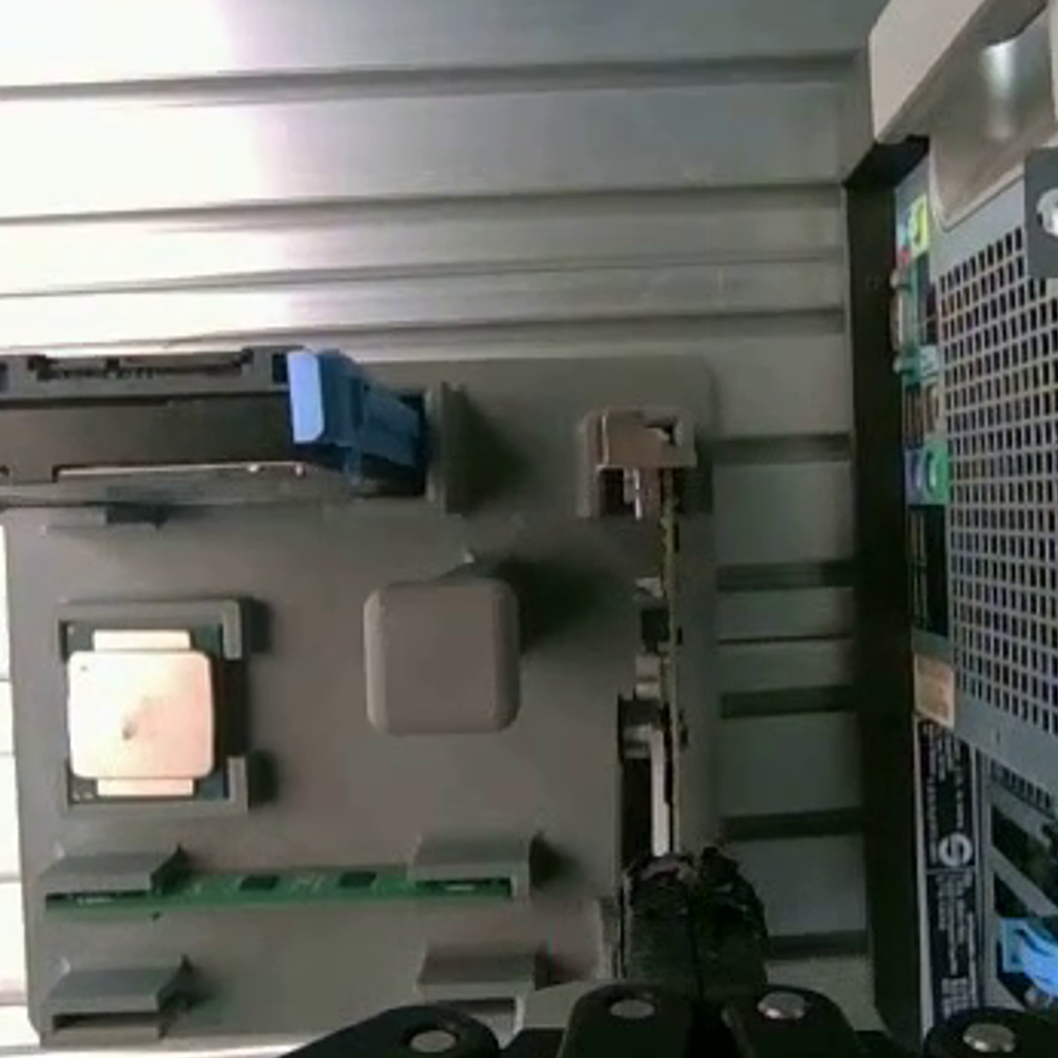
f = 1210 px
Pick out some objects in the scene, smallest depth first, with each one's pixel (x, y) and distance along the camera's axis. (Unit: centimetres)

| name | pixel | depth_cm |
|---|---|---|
| green RAM stick | [188, 891] | 35.1 |
| computer processor chip | [139, 704] | 35.2 |

